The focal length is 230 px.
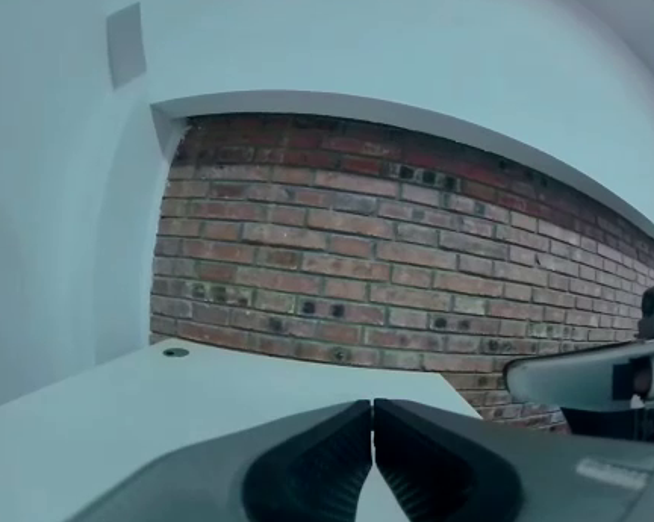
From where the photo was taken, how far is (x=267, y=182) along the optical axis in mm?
630

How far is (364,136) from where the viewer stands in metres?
0.624

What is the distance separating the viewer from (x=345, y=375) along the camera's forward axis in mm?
511

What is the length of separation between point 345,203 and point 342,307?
278mm

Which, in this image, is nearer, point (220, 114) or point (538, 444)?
point (538, 444)

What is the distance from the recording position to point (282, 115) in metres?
0.643

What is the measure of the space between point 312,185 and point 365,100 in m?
0.250

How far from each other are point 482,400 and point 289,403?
0.598 meters

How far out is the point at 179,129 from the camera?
653mm

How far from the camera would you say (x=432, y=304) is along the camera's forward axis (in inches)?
22.44

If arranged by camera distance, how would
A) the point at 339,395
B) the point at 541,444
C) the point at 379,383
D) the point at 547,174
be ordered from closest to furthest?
the point at 541,444 → the point at 339,395 → the point at 379,383 → the point at 547,174

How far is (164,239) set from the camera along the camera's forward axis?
0.635 metres

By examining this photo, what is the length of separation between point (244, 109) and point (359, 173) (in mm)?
366

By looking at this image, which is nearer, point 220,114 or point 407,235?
point 407,235

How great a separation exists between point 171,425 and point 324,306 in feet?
1.371

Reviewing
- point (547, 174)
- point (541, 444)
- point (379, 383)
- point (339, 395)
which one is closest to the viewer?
point (541, 444)

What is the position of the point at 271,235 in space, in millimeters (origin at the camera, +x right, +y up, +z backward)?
(-147, 69, -615)

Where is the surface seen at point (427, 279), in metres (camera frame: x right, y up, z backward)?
(0.271, -0.045, -0.578)

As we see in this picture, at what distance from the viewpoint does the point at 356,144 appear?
623mm

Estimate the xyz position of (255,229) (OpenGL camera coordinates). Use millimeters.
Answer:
(-193, 87, -619)

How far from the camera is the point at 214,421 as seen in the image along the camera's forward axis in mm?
290

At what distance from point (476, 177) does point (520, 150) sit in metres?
0.152
